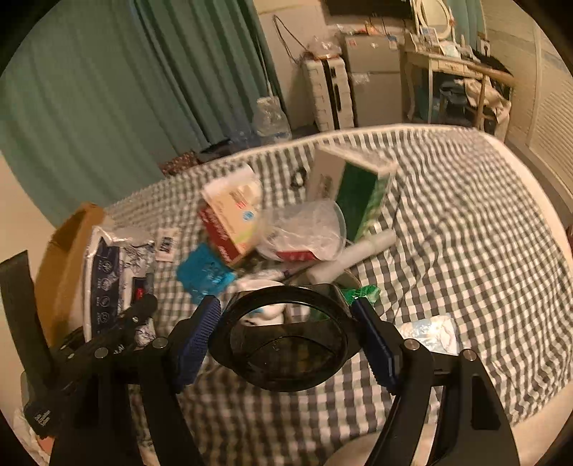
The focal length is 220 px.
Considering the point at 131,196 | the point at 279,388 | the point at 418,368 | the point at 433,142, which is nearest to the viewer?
the point at 418,368

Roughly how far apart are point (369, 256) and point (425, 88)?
1.833 meters

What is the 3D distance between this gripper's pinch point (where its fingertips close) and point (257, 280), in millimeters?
122

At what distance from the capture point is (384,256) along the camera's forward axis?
253mm

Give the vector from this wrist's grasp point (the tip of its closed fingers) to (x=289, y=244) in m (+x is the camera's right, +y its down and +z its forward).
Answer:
(0.002, -0.032, 0.106)

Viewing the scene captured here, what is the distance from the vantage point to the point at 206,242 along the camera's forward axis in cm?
33.8

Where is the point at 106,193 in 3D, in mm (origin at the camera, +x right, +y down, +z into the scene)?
(-933, -241, 841)

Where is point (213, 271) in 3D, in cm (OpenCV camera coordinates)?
(-10.5, 4.4, 30.4)

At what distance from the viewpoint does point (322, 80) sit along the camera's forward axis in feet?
3.919

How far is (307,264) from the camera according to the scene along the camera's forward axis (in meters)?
0.231

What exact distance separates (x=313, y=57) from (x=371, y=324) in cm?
168.8

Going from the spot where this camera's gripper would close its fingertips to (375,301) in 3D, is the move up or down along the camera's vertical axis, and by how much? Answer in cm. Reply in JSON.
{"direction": "down", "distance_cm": 3.0}

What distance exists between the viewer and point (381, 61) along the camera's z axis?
1043 mm

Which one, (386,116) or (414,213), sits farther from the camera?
(386,116)

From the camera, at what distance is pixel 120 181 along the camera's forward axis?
932 millimetres

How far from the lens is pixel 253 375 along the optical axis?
0.308 feet

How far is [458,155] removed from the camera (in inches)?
11.97

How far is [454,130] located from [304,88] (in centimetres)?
162.1

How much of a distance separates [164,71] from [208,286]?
207.3 centimetres

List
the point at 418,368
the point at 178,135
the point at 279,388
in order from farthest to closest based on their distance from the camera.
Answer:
1. the point at 178,135
2. the point at 279,388
3. the point at 418,368

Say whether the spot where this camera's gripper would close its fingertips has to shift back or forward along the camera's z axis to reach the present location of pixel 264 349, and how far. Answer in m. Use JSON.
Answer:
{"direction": "back", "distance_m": 0.031}

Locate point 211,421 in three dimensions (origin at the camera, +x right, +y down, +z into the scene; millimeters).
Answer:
(-87, 208, 179)

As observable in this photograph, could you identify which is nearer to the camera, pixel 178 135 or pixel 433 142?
pixel 433 142

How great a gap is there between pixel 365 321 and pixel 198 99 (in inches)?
86.07

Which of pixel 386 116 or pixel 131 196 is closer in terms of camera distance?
pixel 131 196

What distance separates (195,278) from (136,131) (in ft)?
4.827

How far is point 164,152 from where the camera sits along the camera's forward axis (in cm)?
147.9
